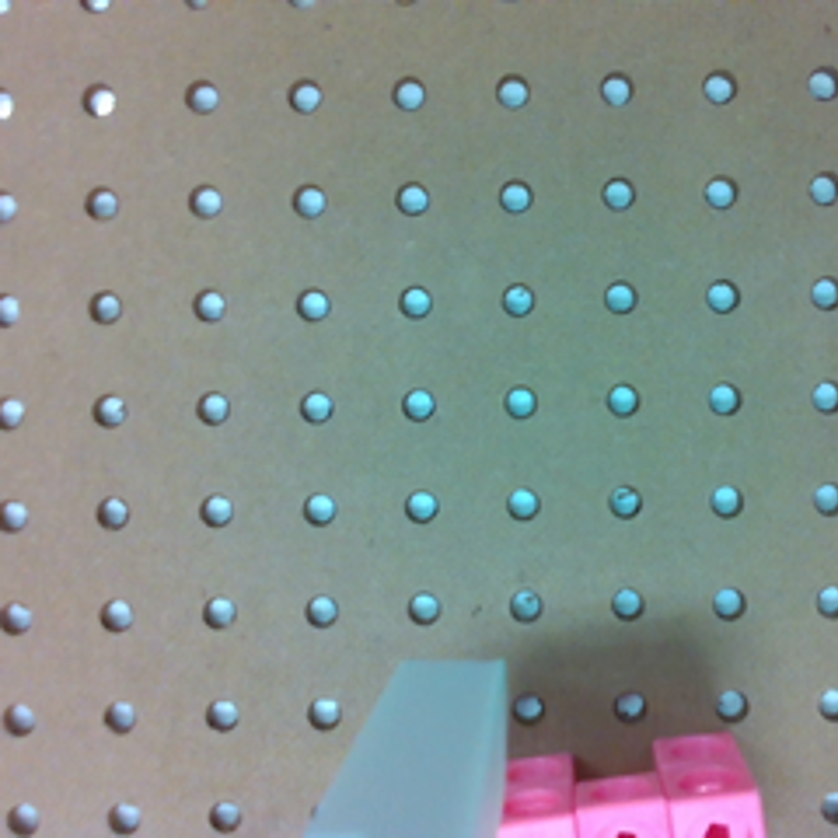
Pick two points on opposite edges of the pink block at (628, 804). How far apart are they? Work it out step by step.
Real size ≈ 1.9 cm
Edges: (577, 804), (665, 804)
Size in the image = 665 - 577 = 88 px
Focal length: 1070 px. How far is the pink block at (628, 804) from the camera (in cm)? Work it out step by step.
Distance = focal length * real size / size in the image = 1070 * 1.9 / 88 = 23.1 cm
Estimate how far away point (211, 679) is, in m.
0.266
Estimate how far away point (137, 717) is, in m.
0.267
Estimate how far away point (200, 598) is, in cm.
26.6
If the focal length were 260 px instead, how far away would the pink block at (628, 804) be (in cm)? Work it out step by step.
Distance = focal length * real size / size in the image = 260 * 1.9 / 88 = 5.6 cm
